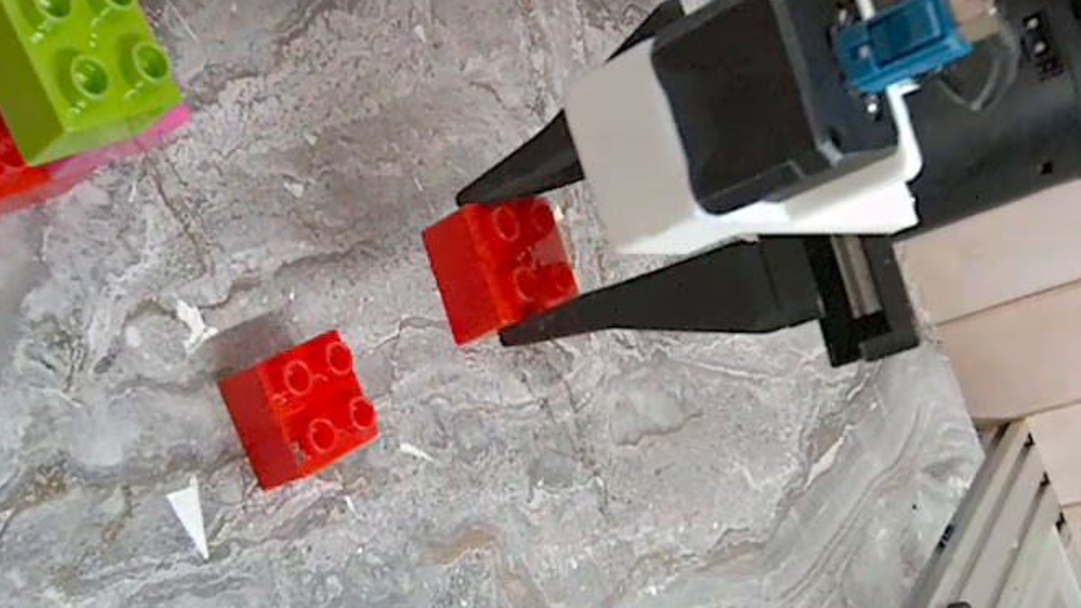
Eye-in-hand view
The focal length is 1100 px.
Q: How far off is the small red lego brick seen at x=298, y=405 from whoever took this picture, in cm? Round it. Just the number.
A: 30
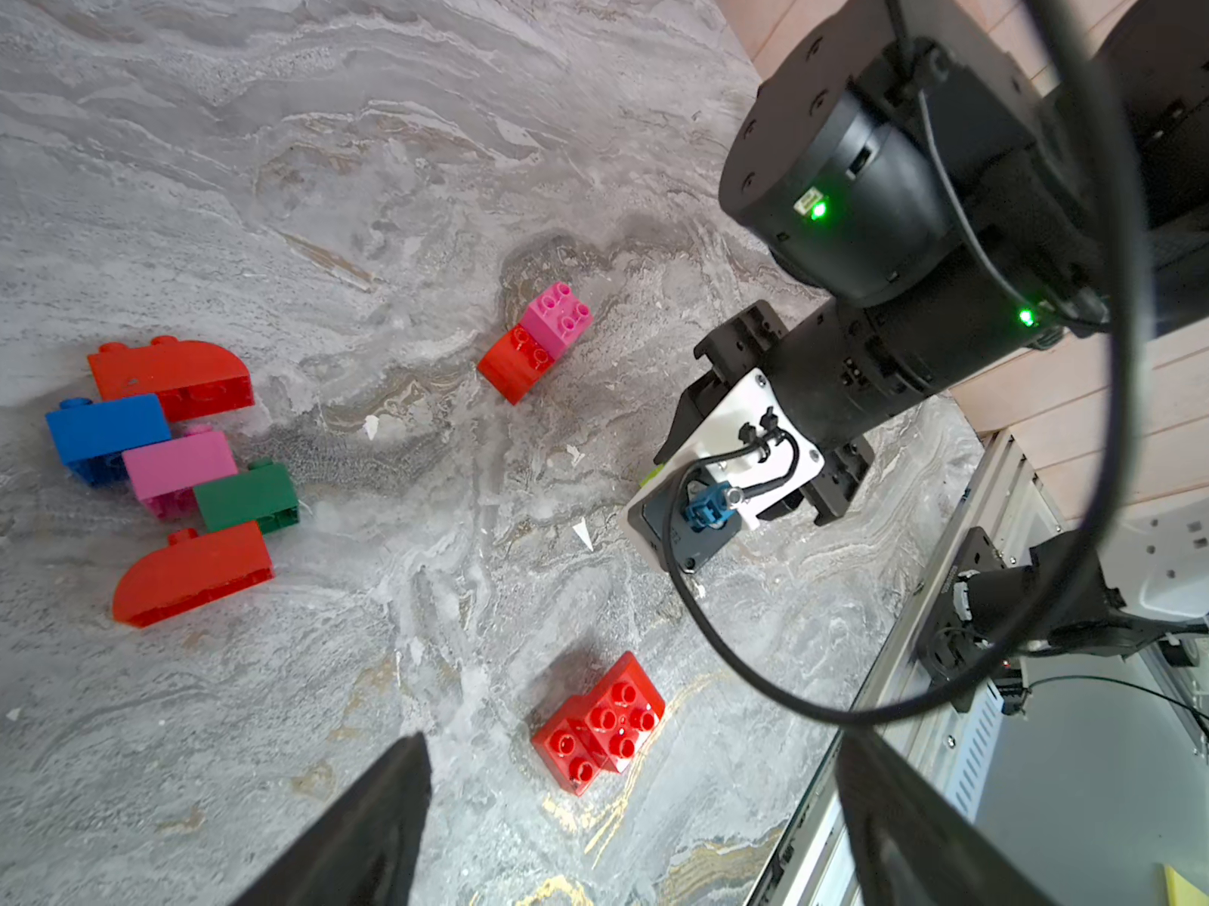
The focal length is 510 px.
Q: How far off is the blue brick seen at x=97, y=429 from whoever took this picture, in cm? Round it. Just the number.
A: 19
